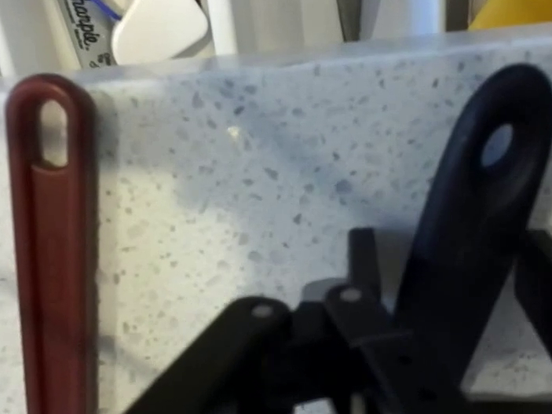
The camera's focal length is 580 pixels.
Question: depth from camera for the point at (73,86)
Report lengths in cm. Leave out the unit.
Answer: 14.8

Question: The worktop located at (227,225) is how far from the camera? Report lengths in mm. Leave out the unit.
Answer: 165

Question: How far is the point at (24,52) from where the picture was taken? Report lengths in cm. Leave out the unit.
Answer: 27.1

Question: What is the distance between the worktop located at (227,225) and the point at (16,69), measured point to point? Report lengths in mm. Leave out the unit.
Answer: 156

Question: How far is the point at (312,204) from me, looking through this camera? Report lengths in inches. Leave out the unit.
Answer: 6.4

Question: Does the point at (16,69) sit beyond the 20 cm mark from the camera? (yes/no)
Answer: Yes.

